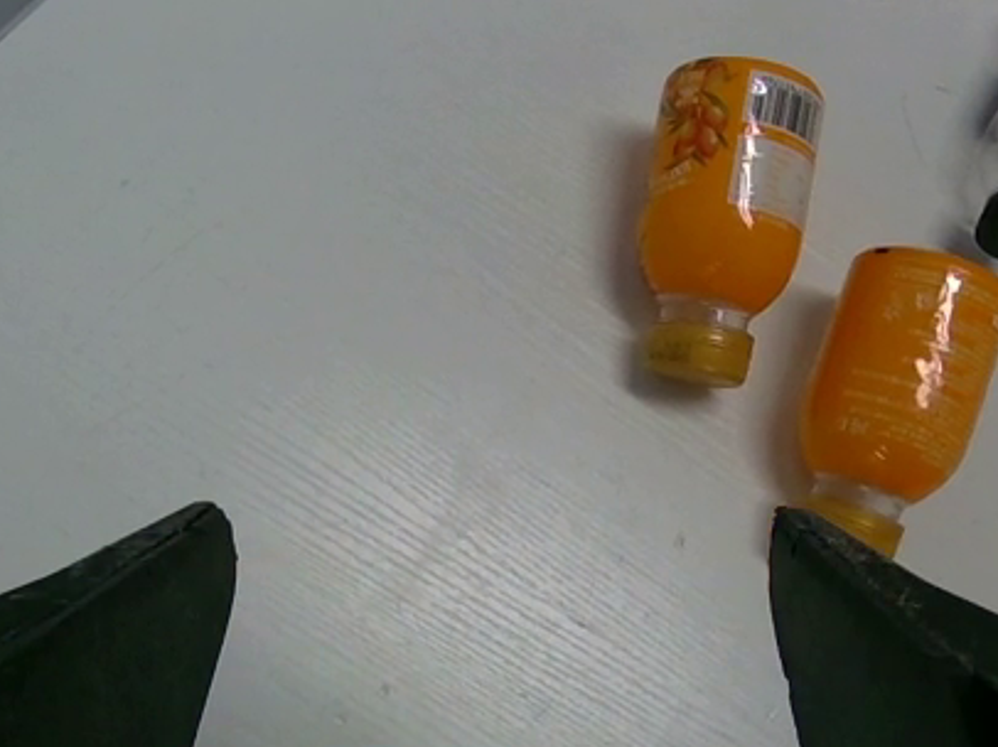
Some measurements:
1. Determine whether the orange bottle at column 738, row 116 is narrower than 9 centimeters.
Yes.
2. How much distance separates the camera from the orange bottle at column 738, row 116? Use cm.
34.9 centimeters.
